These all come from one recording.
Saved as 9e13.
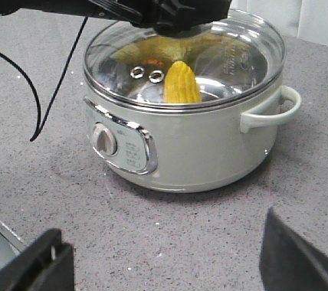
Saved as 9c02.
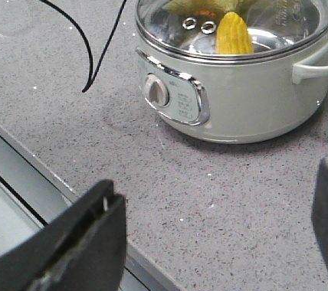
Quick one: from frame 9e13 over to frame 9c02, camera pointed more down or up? down
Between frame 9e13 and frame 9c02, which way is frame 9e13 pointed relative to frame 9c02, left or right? right
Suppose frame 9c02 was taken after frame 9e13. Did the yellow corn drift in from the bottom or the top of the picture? the bottom
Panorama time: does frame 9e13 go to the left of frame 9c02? no
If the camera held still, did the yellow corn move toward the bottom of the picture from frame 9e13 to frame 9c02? no
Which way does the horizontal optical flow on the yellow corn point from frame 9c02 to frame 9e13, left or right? left
